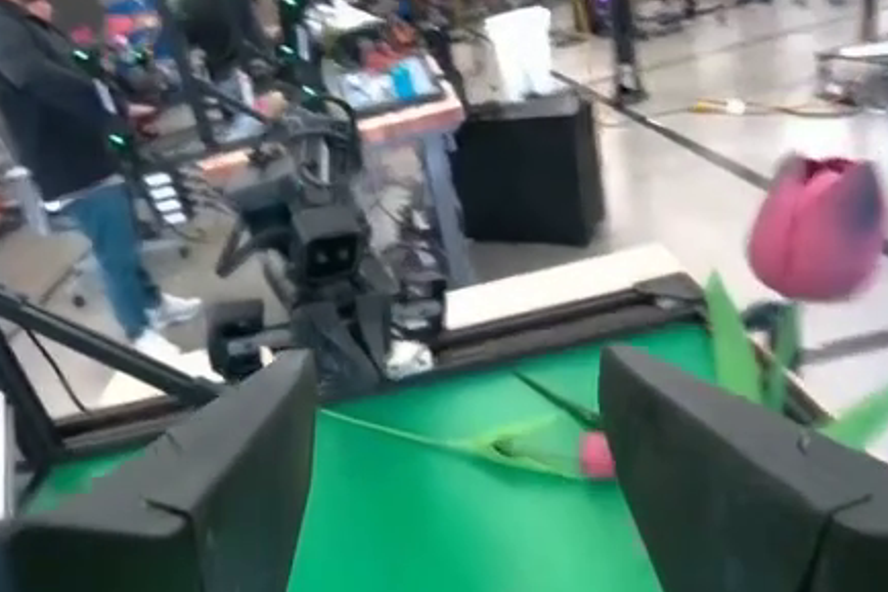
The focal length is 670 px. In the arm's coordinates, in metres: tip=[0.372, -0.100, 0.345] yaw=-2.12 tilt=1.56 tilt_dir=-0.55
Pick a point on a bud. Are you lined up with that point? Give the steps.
Bud: pixel (817, 228)
Where the gripper would land if it went straight down: below the image
Offset right in the image ≈ 0.114 m
Offset up in the image ≈ 0.090 m
Image right, in the arm's axes = (cos(yaw), sin(yaw)) = (cos(-2.12), sin(-2.12)) = (-0.522, -0.853)
Image up, in the arm's axes = (-sin(yaw), cos(yaw)) = (0.853, -0.522)
Move = offset right · image right + offset up · image up = 0.114 · (-0.522, -0.853) + 0.090 · (0.853, -0.522) = (0.017, -0.144) m
New position = tip + move = (0.372, -0.100) + (0.017, -0.144) = (0.389, -0.244) m
Length of the move = √(0.017² + (-0.144)²) = 0.145 m
Lined up (within 0.02 m)? 0.145 ≥ 0.02, so no
